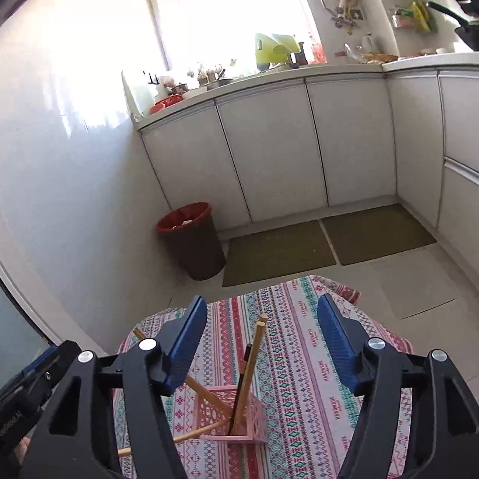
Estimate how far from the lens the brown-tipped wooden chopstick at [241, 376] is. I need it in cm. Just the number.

23.2

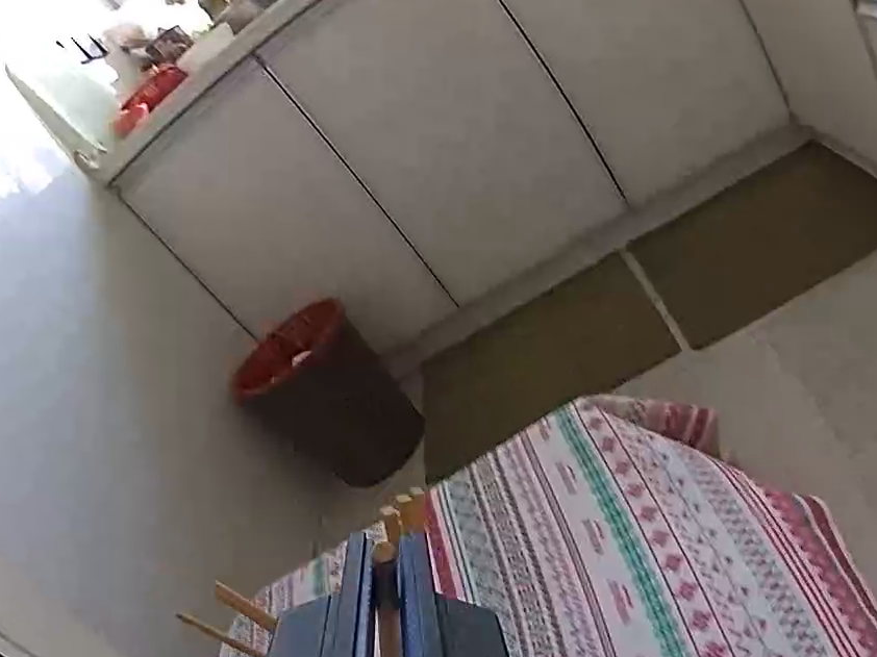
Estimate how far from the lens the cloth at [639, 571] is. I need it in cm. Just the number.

45.1

